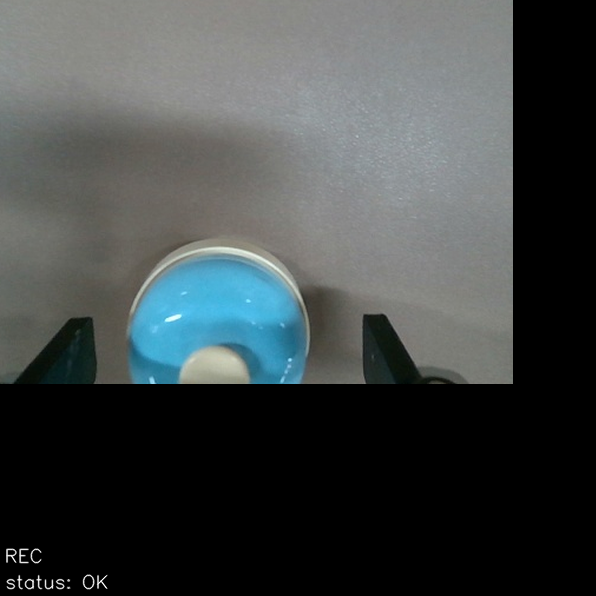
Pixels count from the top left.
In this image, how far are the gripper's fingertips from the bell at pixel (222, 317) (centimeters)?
3.2 cm
